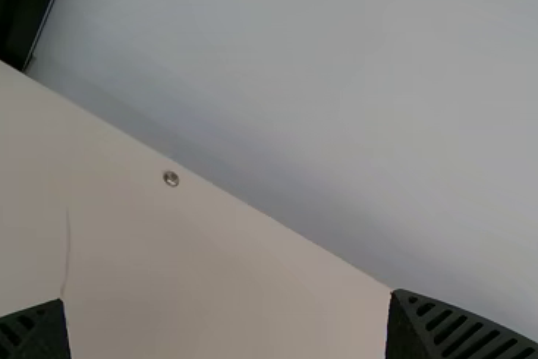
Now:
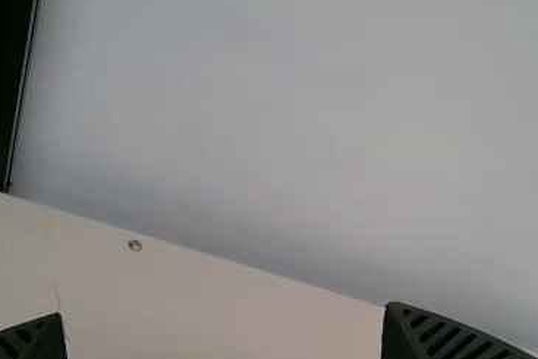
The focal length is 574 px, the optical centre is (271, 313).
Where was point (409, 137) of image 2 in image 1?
[523, 135]
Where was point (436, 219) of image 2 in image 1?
[510, 230]
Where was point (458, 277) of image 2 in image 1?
[505, 294]
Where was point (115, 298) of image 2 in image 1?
[136, 244]
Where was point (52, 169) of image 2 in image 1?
[88, 55]
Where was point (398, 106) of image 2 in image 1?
[526, 96]
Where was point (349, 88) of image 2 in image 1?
[480, 59]
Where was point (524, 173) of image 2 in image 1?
out of view
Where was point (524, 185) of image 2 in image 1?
out of view
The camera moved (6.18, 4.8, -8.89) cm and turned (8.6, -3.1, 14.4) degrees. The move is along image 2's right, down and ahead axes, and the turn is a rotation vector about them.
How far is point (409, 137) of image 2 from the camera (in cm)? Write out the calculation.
Match in image 1: (523, 135)
Lens distortion: small
Corrected for the turn = (523, 135) rotated by (-8.6, 3.1, -14.4) degrees = (508, 163)
Disparity in x = 508 - 409 = 99 px
Pixels from centre = 508 - 271 = 237 px
Depth = (focal length × move right - pixels from centre × move ahead) / disparity = (574 × 6.18 - 237 × (-8.89)) / 99 = (3547.32 - (-2106.93)) / 99 = 5654.25 / 99 = 57.1 cm
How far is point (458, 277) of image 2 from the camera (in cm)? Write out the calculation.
Match in image 1: (505, 294)
Lens distortion: small
Corrected for the turn = (505, 294) rotated by (-8.6, 3.1, -14.4) degrees = (540, 317)
Disparity in x = 540 - 458 = 82 px
Pixels from centre = 540 - 271 = 269 px
Depth = (focal length × move right - pixels from centre × move ahead) / disparity = (574 × 6.18 - 269 × (-8.89)) / 82 = (3547.32 - (-2391.41)) / 82 = 5938.73 / 82 = 72.4 cm
